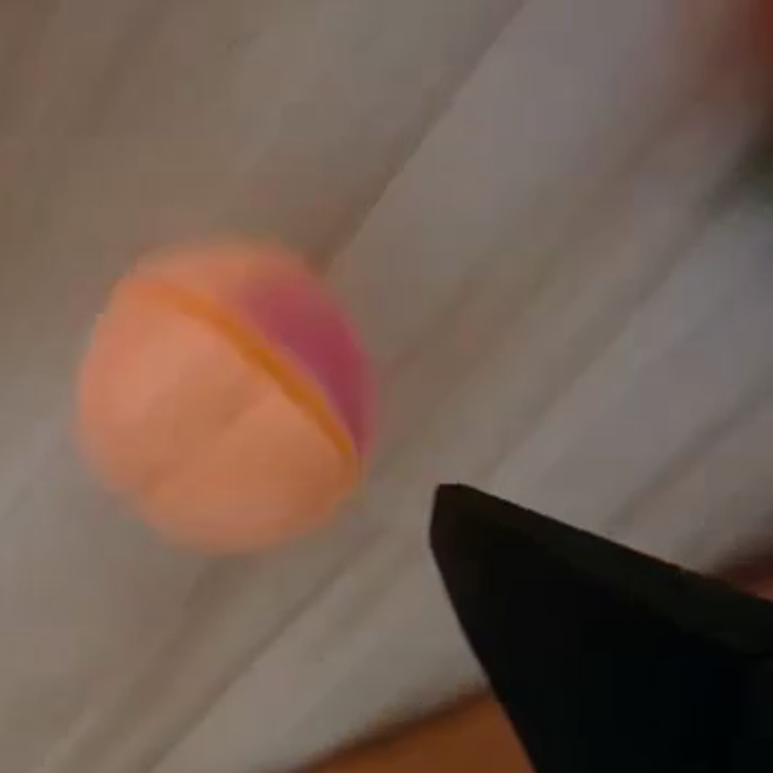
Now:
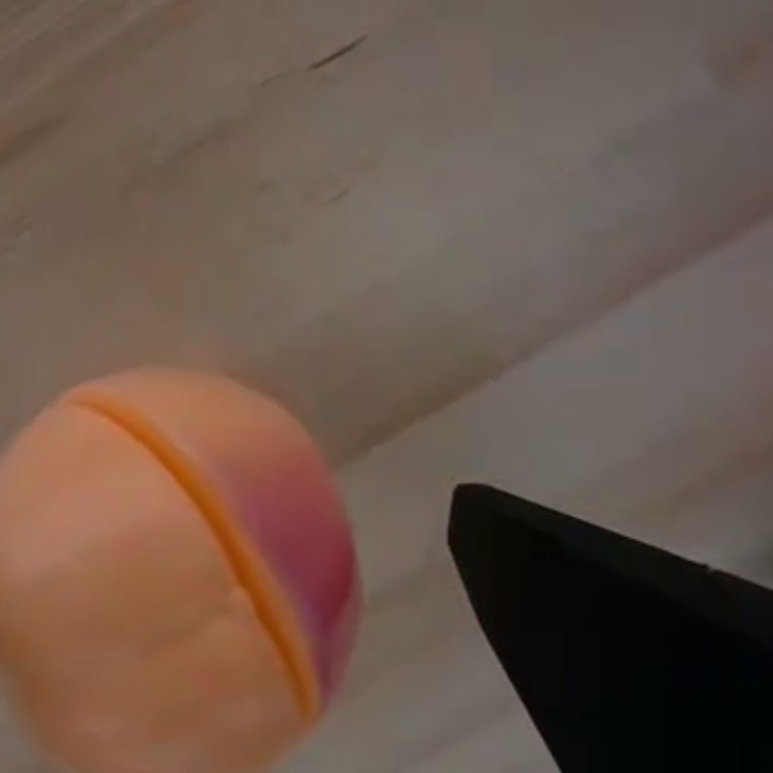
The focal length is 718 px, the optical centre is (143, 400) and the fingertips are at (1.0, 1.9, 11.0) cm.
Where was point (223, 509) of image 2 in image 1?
[242, 325]
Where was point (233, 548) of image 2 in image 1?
[255, 350]
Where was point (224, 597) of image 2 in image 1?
[258, 387]
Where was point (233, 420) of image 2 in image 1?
[228, 266]
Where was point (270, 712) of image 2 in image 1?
[316, 457]
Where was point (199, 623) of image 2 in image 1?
[246, 411]
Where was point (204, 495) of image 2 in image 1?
[226, 321]
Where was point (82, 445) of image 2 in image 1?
[139, 321]
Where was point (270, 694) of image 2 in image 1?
[313, 445]
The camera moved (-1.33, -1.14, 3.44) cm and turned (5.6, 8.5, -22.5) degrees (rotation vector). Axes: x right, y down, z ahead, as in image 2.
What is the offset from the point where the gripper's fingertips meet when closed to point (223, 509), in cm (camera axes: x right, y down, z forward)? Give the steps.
In image 1: (242, 325)
Lens distortion: small
Without the rotation = (242, 325) rotated by (-5.6, -8.5, 22.5) degrees = (145, 417)
Disparity in y = 417 - 509 = -92 px
Pixels from centre = 417 - 400 = 17 px
Depth = (focal length · move down - pixels from centre · move ahead) / disparity = (718 · (-1.14) - 17 · 3.44) / (-92) = (-818.52 - 58.48) / (-92) = -877 / (-92) = 9.5 cm
Right of the camera = (x - centre x) · depth / focal length = (223 - 143) · 9.5 / 718 = 1.1 cm
Down from the camera = (y - centre y) · depth / focal length = (509 - 400) · 9.5 / 718 = 1.4 cm
From the fingertips = (right, down, depth) - fingertips = (1.1, 1.4, 9.5) - (1.0, 1.9, 11.0) = (0.1, -0.5, -1.5) cm
Between the fingers? yes
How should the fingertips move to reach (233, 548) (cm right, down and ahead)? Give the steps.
In image 1: (255, 350)
Lens distortion: small
Without the rotation = (255, 350) rotated by (-5.6, -8.5, 22.5) degrees = (147, 444)
Disparity in y = 444 - 548 = -104 px
Pixels from centre = 444 - 400 = 44 px
Depth = (focal length · move down - pixels from centre · move ahead) / disparity = (718 · (-1.14) - 44 · 3.44) / (-104) = (-818.52 - 151.36) / (-104) = -969.88 / (-104) = 9.3 cm
Right of the camera = (x - centre x) · depth / focal length = (233 - 143) · 9.3 / 718 = 1.2 cm
Down from the camera = (y - centre y) · depth / focal length = (548 - 400) · 9.3 / 718 = 1.9 cm
From the fingertips = (right, down, depth) - fingertips = (1.2, 1.9, 9.3) - (1.0, 1.9, 11.0) = (0.2, 0.0, -1.7) cm
Between the fingers? yes
